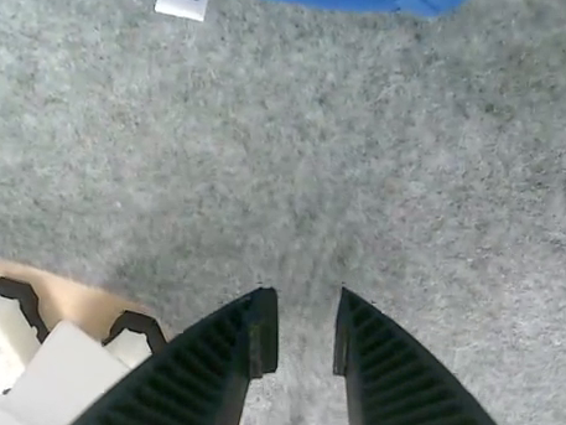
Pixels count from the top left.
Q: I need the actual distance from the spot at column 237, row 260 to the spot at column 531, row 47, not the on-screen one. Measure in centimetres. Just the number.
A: 13.2
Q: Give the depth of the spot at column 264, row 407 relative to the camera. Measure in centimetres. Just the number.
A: 25.9
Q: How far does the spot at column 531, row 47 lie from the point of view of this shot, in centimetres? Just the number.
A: 17.7
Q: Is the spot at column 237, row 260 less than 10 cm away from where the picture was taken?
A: No.
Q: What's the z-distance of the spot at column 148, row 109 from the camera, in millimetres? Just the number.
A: 204
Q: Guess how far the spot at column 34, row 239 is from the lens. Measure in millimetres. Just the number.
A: 235
